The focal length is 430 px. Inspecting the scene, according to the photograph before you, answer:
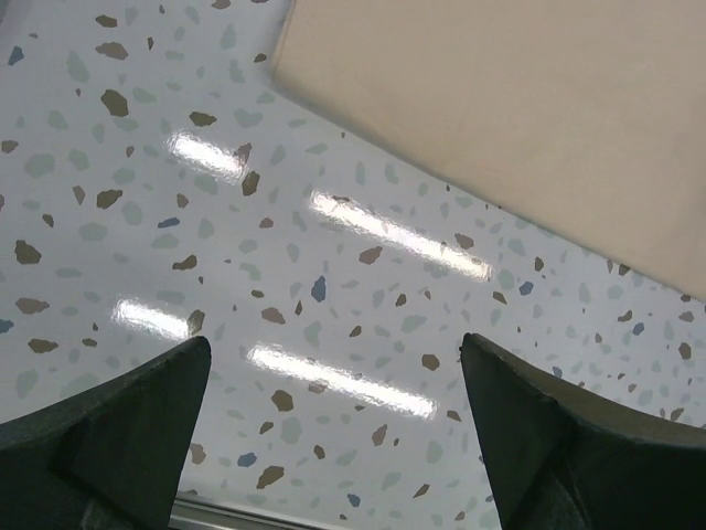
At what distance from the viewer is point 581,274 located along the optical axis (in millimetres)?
425

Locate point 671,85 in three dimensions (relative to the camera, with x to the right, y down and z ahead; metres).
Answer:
(0.302, -0.178, 0.413)

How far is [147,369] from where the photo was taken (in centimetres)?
10.9

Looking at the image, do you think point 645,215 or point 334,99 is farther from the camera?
point 645,215

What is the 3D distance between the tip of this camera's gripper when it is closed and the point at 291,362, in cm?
22.6

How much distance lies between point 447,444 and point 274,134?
317 mm

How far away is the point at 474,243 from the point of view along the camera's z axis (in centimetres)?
39.5

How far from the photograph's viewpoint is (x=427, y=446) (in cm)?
39.7

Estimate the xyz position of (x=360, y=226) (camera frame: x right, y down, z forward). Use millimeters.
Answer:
(0, -35, 368)

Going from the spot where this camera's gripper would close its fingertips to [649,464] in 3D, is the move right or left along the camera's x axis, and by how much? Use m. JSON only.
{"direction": "right", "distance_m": 0.046}

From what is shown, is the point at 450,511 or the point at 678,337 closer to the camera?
the point at 450,511

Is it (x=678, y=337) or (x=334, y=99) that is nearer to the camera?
(x=334, y=99)

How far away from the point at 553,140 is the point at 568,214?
0.238ft

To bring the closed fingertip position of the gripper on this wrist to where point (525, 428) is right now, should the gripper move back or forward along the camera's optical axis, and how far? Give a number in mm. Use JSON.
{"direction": "back", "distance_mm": 54}

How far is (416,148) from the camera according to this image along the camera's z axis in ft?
1.230

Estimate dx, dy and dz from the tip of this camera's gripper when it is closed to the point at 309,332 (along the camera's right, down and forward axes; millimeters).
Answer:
(-35, 30, 215)

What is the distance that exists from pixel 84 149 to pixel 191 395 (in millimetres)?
270

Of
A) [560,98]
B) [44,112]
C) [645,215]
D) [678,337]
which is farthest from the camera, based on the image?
[678,337]

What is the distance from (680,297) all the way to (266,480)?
0.459 metres

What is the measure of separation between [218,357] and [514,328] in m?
0.270

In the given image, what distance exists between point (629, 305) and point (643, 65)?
0.234 m

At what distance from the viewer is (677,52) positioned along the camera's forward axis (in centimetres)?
41.9

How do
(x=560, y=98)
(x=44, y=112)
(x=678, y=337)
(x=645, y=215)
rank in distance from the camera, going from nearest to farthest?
(x=44, y=112), (x=560, y=98), (x=645, y=215), (x=678, y=337)

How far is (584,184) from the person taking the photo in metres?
0.410

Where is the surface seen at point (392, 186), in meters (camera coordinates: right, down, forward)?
(0.028, -0.071, 0.372)

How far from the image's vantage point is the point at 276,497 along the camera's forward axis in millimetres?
366

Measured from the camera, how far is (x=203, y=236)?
13.30 inches
